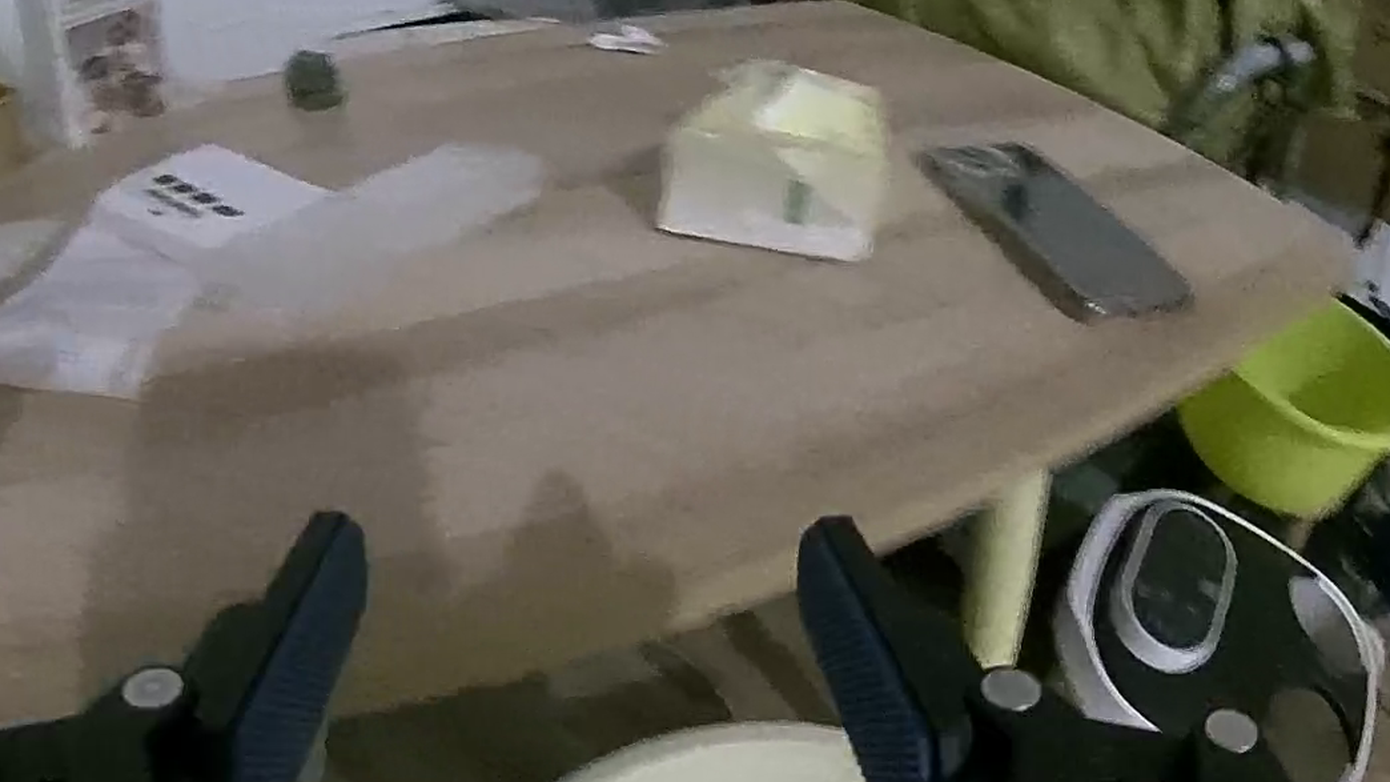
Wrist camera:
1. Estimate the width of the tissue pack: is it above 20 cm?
No.
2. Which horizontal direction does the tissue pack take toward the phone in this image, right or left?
Right.
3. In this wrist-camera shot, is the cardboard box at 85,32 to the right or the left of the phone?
Left.
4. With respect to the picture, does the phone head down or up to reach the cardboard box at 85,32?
Up.
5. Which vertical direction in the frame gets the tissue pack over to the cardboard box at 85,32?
Up.
